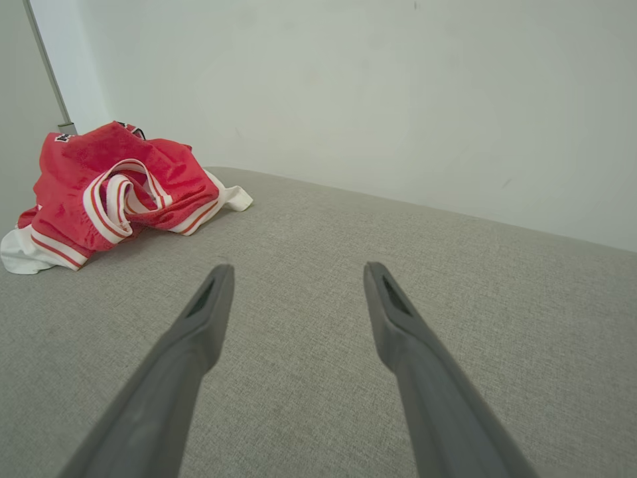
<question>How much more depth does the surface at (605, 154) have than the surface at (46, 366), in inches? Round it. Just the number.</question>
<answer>9</answer>
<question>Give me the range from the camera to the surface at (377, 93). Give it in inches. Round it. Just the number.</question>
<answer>23</answer>
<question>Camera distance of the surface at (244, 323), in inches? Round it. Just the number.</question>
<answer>9</answer>
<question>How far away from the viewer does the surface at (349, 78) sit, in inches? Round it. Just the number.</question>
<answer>24</answer>
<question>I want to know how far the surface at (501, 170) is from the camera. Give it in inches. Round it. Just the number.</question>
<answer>21</answer>
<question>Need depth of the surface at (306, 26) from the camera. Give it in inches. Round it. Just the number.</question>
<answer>24</answer>
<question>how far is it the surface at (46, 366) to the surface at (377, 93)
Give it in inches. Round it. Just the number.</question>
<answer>24</answer>
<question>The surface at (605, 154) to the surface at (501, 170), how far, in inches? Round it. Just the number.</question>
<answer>5</answer>
